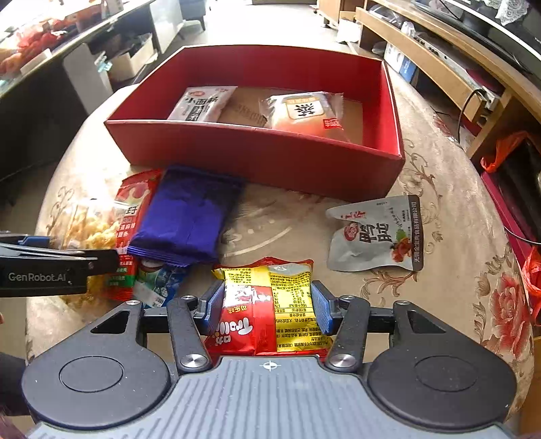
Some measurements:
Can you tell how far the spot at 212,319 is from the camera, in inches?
4

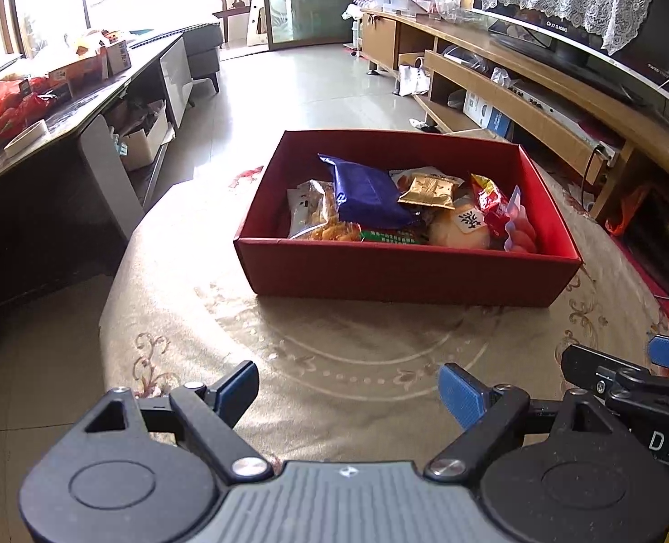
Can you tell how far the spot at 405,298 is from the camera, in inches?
11

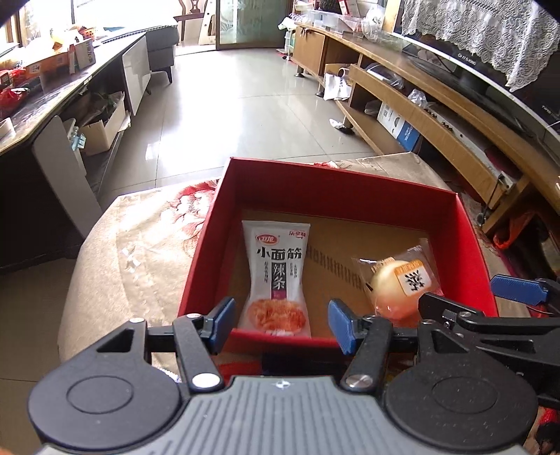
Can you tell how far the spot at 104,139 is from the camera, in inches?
23

